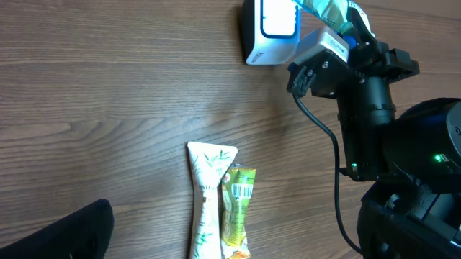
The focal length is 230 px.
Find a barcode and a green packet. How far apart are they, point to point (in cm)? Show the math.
Barcode: pixel (242, 190), depth ≈ 32.9 cm
Green packet: pixel (239, 176), depth ≈ 33.4 cm
Difference in the image plane ≈ 1.9 cm
Depth difference = 33.4 - 32.9 = 0.5 cm
Distance = √(difference in the image plane² + depth difference²) = √(1.9² + 0.5²) = 2.0 cm
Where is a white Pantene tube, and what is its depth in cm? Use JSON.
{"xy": [212, 157], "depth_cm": 35.6}
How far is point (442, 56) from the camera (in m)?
0.668
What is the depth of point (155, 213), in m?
0.347
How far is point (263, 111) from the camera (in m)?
0.435
